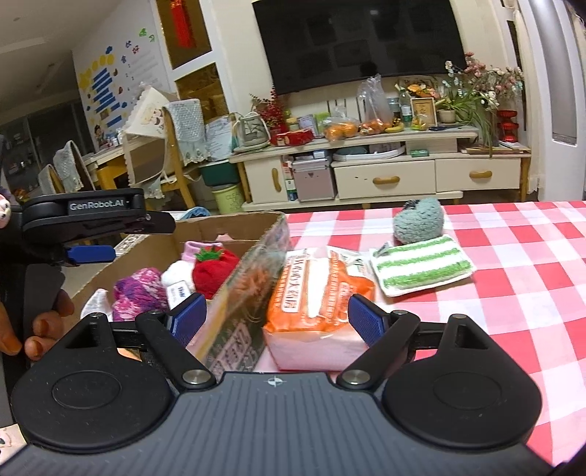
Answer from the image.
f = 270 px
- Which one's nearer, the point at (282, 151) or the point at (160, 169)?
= point at (282, 151)
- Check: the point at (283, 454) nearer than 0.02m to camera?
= No
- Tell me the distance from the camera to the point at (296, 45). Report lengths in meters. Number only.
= 1.28
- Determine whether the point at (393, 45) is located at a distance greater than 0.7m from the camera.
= Yes
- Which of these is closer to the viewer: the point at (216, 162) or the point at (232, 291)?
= point at (232, 291)
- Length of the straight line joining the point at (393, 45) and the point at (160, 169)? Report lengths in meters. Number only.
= 1.55
